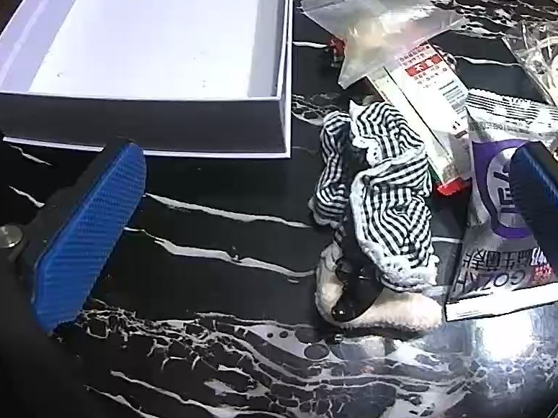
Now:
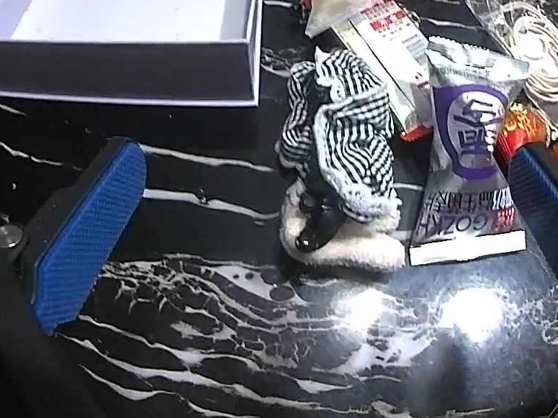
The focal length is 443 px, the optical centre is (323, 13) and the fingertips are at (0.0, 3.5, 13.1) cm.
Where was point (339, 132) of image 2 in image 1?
[377, 197]
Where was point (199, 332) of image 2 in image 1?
[232, 390]
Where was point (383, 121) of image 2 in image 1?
[421, 183]
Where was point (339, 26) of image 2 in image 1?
[373, 75]
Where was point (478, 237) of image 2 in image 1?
[515, 290]
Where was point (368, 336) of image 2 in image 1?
[402, 391]
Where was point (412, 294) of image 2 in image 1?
[448, 349]
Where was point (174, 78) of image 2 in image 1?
[203, 132]
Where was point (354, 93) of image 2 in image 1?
[392, 155]
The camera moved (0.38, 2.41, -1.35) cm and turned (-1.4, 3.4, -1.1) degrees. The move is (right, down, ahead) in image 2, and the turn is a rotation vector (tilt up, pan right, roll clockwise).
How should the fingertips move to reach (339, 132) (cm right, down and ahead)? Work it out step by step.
In image 1: (377, 197)
Lens distortion: too large to triangulate
Estimated depth ≈ 21.1 cm
Right of the camera = (x − centre x) × depth / focal length = (339 − 323) × 21.1 / 443 = 0.8 cm
Down from the camera = (y − centre y) × depth / focal length = (132 − 13) × 21.1 / 443 = 5.7 cm
From the fingertips = (right, down, depth) − fingertips = (0.8, 5.7, 21.1) − (0.0, 3.5, 13.1) = (0.8, 2.2, 8.0) cm
Between the fingers? no
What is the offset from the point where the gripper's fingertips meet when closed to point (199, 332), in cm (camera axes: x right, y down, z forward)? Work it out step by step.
In image 1: (232, 390)
Lens distortion: too large to triangulate
Estimated depth ≈ 17.4 cm
Right of the camera ≈ -6.3 cm
Down from the camera ≈ 16.1 cm
From the fingertips = (right, down, depth) − fingertips = (-6.3, 16.1, 17.4) − (0.0, 3.5, 13.1) = (-6.3, 12.6, 4.3) cm
Between the fingers? no
